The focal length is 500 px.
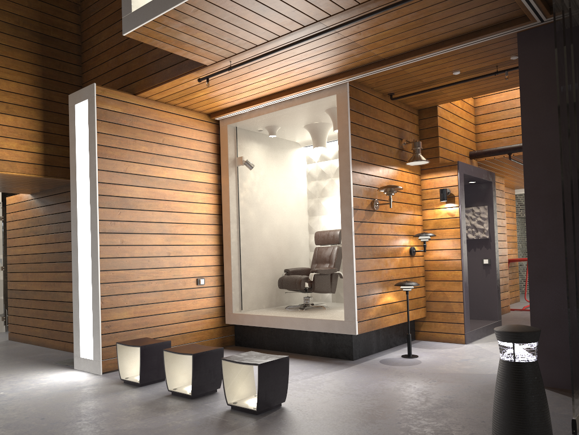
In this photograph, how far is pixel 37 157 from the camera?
19.7 ft

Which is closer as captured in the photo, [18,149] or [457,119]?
[18,149]

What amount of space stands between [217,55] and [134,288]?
8.71 ft

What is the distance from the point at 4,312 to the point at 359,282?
686cm

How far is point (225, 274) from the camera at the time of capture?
6.57 meters

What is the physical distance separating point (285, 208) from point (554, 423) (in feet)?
15.6

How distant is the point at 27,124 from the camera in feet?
19.4

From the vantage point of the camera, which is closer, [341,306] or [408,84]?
[408,84]

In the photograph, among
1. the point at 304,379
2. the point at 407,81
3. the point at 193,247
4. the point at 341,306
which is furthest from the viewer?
the point at 341,306

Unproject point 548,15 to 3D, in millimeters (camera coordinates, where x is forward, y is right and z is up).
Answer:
(3951, 2041, 1788)

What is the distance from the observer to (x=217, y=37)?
430 centimetres

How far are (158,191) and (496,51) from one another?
389 cm

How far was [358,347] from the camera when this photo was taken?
5.63 meters

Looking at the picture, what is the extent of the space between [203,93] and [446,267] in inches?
145

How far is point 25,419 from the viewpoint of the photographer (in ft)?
12.5

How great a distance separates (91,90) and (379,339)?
4.28m

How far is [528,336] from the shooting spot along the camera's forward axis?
9.87 ft

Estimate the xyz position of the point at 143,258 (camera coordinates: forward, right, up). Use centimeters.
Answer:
(570, -166, -18)

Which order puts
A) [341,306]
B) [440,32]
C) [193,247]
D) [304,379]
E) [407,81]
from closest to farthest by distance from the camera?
[440,32] → [304,379] → [407,81] → [193,247] → [341,306]

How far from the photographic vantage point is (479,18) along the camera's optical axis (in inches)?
162

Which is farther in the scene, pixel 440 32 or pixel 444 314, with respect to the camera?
pixel 444 314

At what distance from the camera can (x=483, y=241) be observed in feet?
24.3

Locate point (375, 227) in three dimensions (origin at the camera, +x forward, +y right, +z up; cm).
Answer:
(568, 97, 17)
